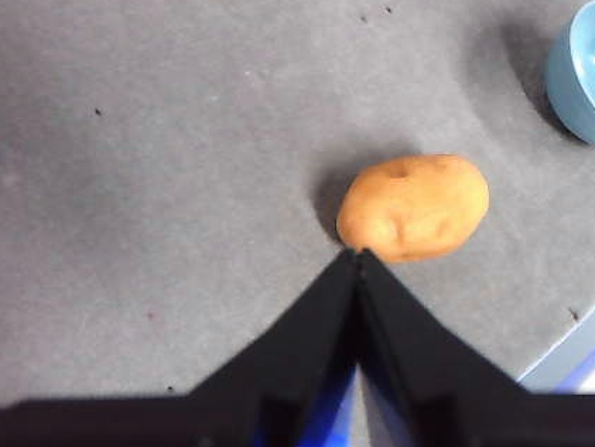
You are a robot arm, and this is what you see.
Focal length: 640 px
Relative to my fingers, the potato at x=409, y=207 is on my right.
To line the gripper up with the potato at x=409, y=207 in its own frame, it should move 3cm right and 8cm down.
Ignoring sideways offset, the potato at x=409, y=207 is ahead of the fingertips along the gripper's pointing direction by 21cm.
